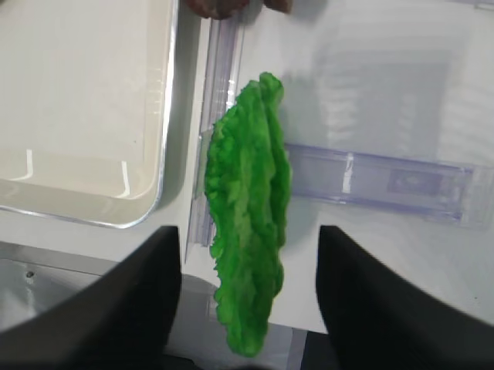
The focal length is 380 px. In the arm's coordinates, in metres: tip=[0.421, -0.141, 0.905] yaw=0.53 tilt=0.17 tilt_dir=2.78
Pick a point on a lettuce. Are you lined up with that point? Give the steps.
Lettuce: pixel (249, 223)
Going straight down, the gripper lands at: (257, 210)
Offset right in the image ≈ -0.003 m
Offset up in the image ≈ -0.007 m
Image right, in the arm's axes = (cos(yaw), sin(yaw)) = (cos(0.53), sin(0.53)) = (0.863, 0.506)
Image up, in the arm's axes = (-sin(yaw), cos(yaw)) = (-0.506, 0.863)
Move = offset right × image right + offset up × image up = -0.003 × (0.863, 0.506) + (-0.007) × (-0.506, 0.863) = (0.001, -0.008) m
Target = tip + move = (0.421, -0.141) + (0.001, -0.008) = (0.422, -0.149) m
Length of the move = √(0.001² + (-0.008)²) = 0.008 m
Lined up (within 0.02 m)? 0.008 < 0.02, so yes
